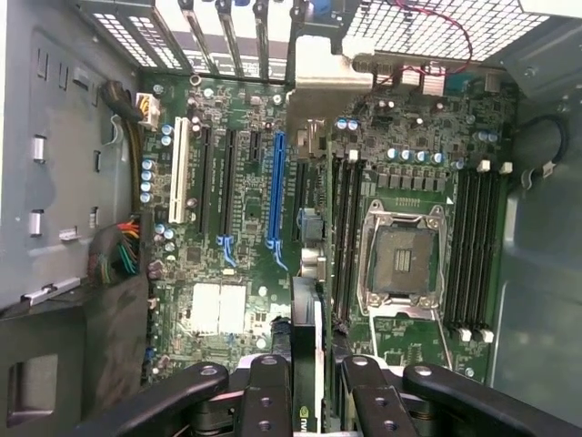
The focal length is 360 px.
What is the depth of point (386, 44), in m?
0.258
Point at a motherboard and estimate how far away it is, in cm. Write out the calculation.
Pixel: (235, 193)
Opposite edges: (155, 228), (501, 228)
Size in pixels = 501 - 155 = 346 px
Actual size ~ 30.3 cm
Depth = focal length * actual size / size in pixels = 360 * 30.3 / 346 = 31.5 cm
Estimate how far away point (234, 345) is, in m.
0.313
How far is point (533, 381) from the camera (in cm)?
27.3
